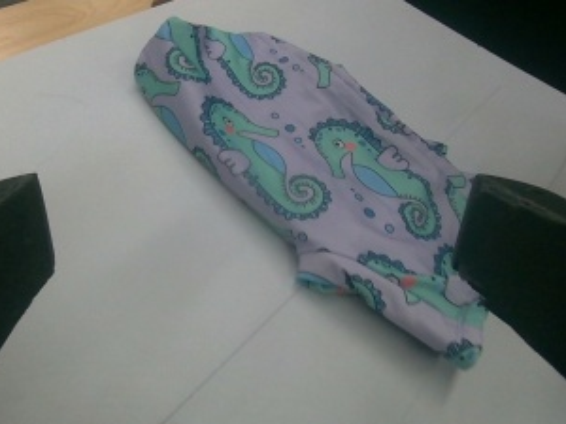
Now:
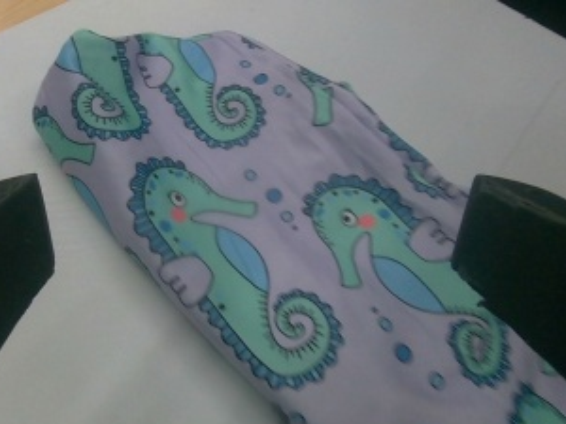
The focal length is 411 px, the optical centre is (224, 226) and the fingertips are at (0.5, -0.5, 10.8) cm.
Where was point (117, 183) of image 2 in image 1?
[193, 105]
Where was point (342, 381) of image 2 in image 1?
[330, 219]
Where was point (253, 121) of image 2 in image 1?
[277, 85]
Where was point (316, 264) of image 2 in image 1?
[316, 164]
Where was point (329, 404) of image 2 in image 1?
[321, 229]
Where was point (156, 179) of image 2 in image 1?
[216, 107]
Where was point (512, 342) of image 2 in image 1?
[442, 224]
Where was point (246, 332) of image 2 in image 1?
[271, 190]
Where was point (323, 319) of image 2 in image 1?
[319, 189]
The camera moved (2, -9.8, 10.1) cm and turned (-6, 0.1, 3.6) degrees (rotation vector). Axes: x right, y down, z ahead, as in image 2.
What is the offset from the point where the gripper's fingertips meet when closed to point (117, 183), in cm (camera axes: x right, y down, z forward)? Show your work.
Match in image 1: (193, 105)
Lens distortion: small
Without the rotation = (193, 105) rotated by (6, -0.1, -3.6) degrees = (182, 59)
Shift in y = 59 − 183 = -124 px
Pixels from centre = 59 − 226 = -167 px
Depth = (focal length × move down − pixels from centre × move ahead) ÷ shift = (411 × (-9.8) − (-167) × 10.1) ÷ (-124) = (-4027.8 − (-1686.7)) ÷ (-124) = -2341.1 ÷ (-124) = 18.9 cm
Right of the camera = (x − centre x) × depth ÷ focal length = (117 − 224) × 18.9 ÷ 411 = -4.9 cm
Down from the camera = (y − centre y) × depth ÷ focal length = (183 − 226) × 18.9 ÷ 411 = -2.0 cm
Offset = (right, down, depth) − fingertips = (-4.9, -2.0, 18.9) − (0.5, -0.5, 10.8) = (-5.4, -1.5, 8.1) cm
Would closing now pinch that exact spot? no
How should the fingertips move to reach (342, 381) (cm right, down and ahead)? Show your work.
Match in image 1: (330, 219)
Lens distortion: small
Without the rotation = (330, 219) rotated by (6, -0.1, -3.6) degrees = (328, 169)
Shift in y = 169 − 381 = -212 px
Pixels from centre = 169 − 226 = -57 px
Depth = (focal length × move down − pixels from centre × move ahead) ÷ shift = (411 × (-9.8) − (-57) × 10.1) ÷ (-212) = (-4027.8 − (-575.7)) ÷ (-212) = -3452.1 ÷ (-212) = 16.3 cm
Right of the camera = (x − centre x) × depth ÷ focal length = (342 − 224) × 16.3 ÷ 411 = 4.7 cm
Down from the camera = (y − centre y) × depth ÷ focal length = (381 − 226) × 16.3 ÷ 411 = 6.1 cm
Offset = (right, down, depth) − fingertips = (4.7, 6.1, 16.3) − (0.5, -0.5, 10.8) = (4.2, 6.6, 5.5) cm
Would closing now pinch that exact spot? no
